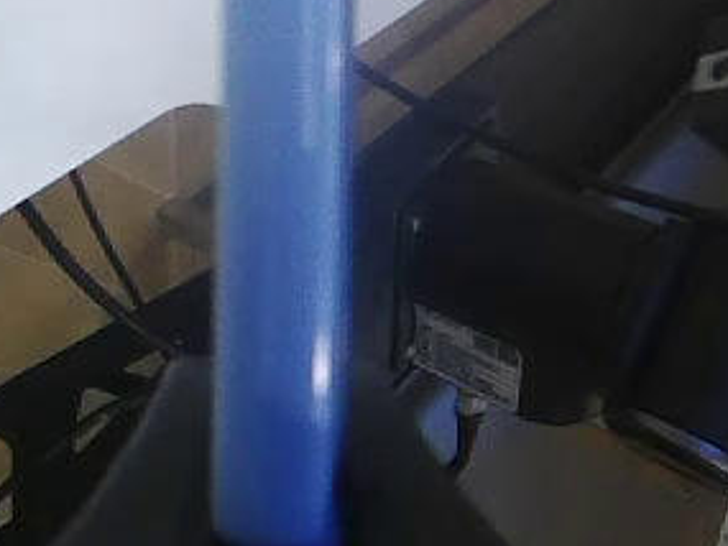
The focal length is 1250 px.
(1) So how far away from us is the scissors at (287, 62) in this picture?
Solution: 8.1 cm
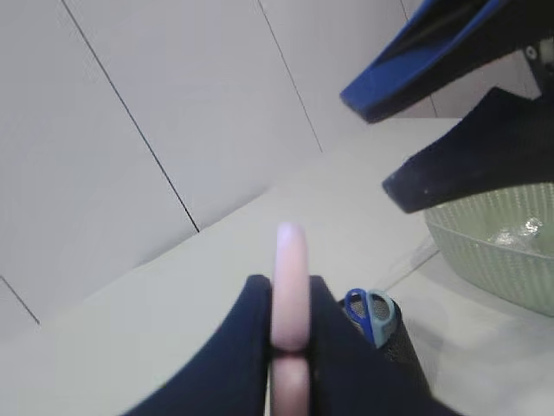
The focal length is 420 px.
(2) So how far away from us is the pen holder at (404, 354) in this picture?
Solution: 37.3 cm
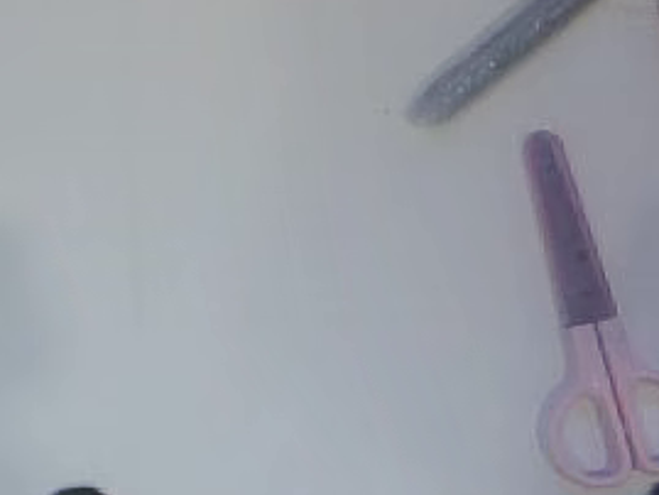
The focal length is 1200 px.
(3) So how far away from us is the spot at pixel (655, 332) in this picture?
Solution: 41.0 cm
